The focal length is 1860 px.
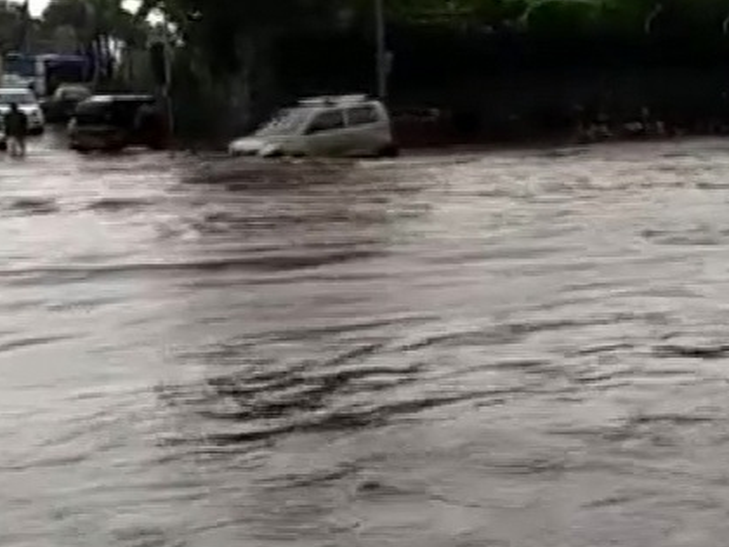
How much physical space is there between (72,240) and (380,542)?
1061 cm

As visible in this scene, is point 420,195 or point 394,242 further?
point 420,195

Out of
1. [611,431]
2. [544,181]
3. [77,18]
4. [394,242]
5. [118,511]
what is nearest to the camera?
[118,511]

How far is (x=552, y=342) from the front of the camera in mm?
9761

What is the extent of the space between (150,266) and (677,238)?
4550 mm

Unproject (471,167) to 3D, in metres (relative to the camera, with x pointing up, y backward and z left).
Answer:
(1.55, -27.31, -1.56)

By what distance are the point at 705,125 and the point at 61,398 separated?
108ft

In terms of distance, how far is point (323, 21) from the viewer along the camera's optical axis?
3568 cm

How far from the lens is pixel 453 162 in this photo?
29.0 meters

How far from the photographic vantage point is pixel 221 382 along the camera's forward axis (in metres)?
8.76

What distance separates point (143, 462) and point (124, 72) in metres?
40.6

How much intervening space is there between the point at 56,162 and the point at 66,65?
24054 mm

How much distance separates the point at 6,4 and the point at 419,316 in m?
49.2

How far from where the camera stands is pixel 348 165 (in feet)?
89.2

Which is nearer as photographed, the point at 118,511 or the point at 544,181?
the point at 118,511

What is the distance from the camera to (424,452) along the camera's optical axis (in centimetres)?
709

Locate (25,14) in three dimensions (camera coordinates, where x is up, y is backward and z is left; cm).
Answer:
(773, -5649, 1012)

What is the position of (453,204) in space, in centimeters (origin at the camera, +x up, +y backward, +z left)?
(74, -1996, -96)

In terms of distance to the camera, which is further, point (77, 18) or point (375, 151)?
point (77, 18)

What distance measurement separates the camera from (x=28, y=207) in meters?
19.6

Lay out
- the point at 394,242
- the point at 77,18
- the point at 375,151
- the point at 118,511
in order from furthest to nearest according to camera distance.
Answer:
the point at 77,18 → the point at 375,151 → the point at 394,242 → the point at 118,511

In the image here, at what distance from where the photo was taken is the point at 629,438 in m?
7.26

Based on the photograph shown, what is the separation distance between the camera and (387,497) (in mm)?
6350
